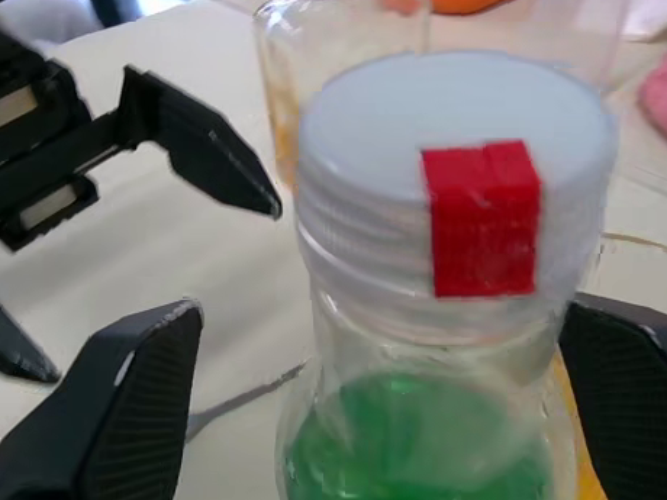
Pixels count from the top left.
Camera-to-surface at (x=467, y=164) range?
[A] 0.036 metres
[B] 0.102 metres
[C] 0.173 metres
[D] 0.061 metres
D

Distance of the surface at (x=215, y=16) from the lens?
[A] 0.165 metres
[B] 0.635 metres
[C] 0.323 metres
B

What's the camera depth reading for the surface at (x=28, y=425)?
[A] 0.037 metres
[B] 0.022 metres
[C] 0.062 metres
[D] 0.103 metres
C

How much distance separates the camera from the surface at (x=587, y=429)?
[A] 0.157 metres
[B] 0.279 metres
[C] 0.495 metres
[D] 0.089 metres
D

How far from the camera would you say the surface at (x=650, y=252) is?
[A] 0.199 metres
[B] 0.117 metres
A

